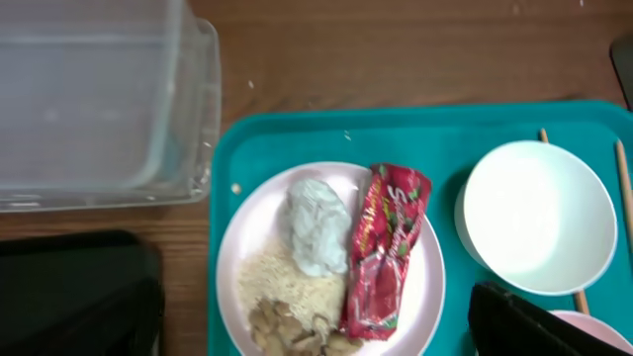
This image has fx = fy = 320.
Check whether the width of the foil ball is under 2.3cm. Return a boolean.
false
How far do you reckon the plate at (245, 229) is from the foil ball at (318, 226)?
~7cm
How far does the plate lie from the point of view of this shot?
~28cm
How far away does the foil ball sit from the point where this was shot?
~26cm
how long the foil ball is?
~8cm
